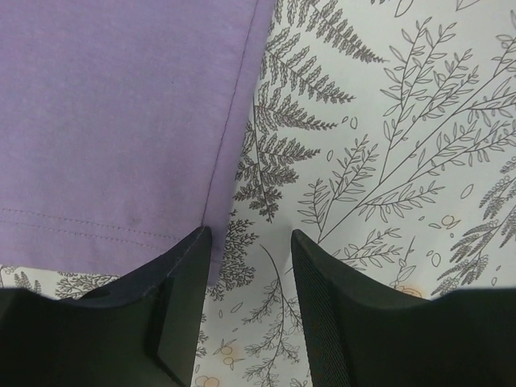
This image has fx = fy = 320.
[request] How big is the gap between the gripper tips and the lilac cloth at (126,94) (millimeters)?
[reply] Approximately 80mm.
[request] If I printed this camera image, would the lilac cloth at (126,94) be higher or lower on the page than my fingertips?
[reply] Higher.
